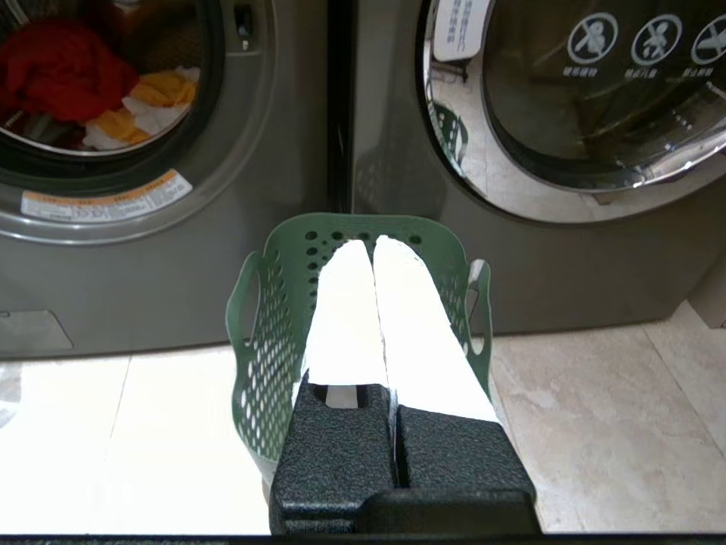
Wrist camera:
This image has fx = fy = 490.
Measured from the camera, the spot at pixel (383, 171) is 27 in away.
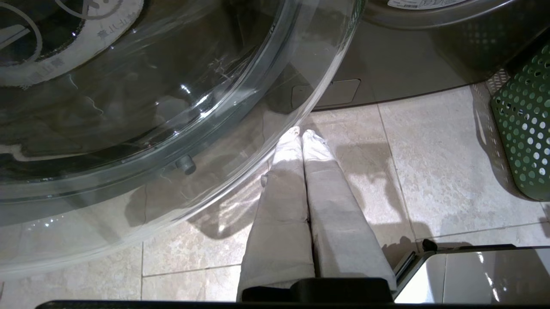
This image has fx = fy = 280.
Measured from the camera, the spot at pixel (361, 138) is 30 in away.
